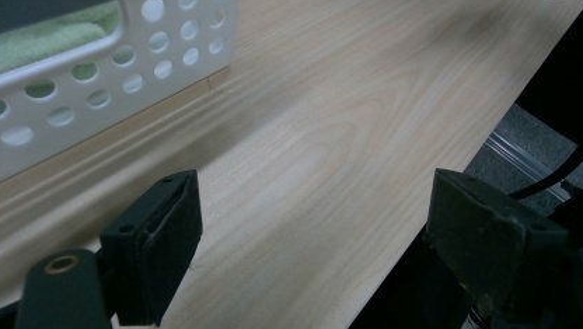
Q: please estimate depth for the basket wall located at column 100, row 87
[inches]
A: around 4.7 inches
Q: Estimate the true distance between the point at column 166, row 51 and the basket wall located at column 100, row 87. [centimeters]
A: around 3.0 centimeters
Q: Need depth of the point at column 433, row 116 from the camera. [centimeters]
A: around 19.2 centimeters
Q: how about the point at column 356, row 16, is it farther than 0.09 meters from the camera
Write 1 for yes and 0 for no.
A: 1
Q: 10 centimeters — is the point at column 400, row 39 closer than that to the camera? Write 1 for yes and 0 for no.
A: 0
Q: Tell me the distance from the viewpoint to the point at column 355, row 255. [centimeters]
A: around 13.7 centimeters
